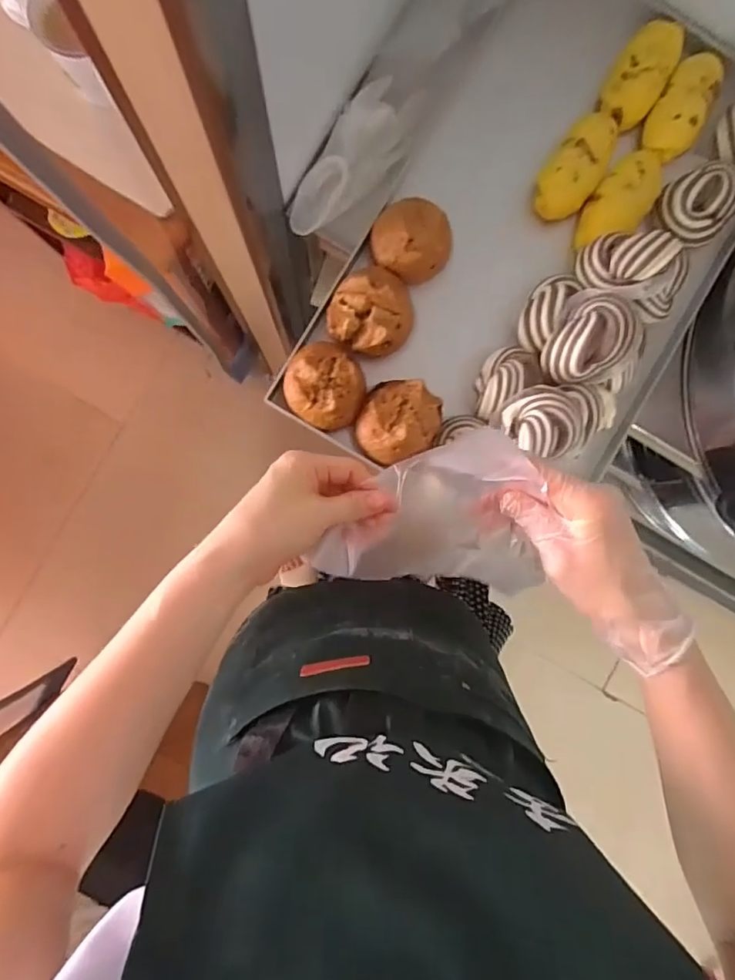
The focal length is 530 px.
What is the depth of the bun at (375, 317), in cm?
54.9
